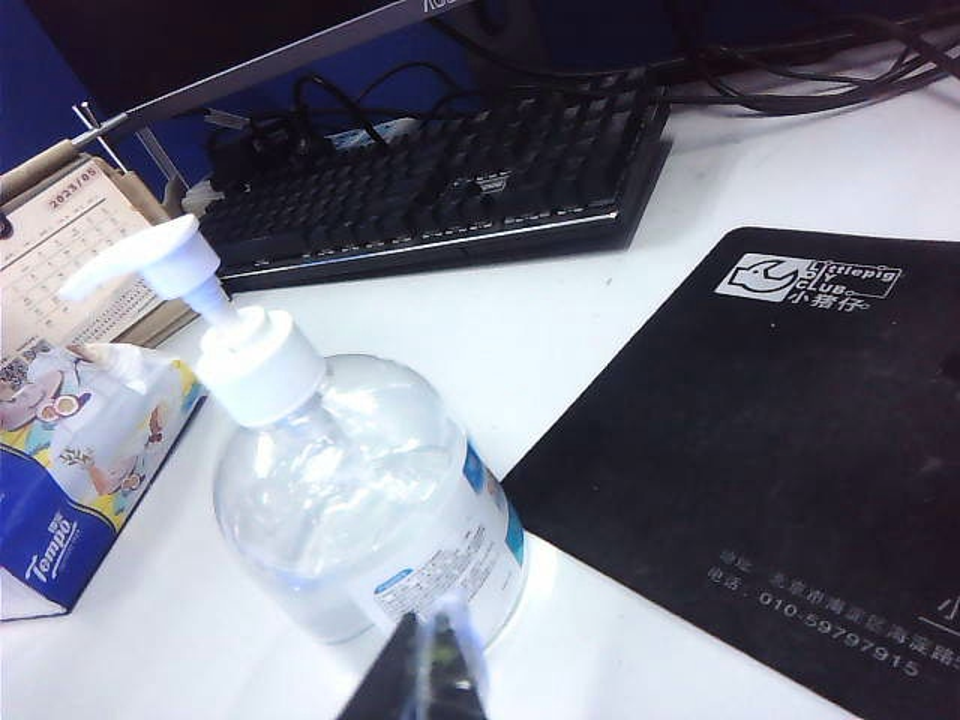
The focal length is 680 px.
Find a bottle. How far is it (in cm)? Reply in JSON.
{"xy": [357, 503], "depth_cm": 19.5}
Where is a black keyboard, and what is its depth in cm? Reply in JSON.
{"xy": [545, 173], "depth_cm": 40.6}
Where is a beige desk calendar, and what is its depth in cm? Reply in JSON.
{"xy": [87, 206], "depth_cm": 51.5}
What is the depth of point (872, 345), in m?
0.272
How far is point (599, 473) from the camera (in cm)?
27.5
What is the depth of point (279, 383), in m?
0.187
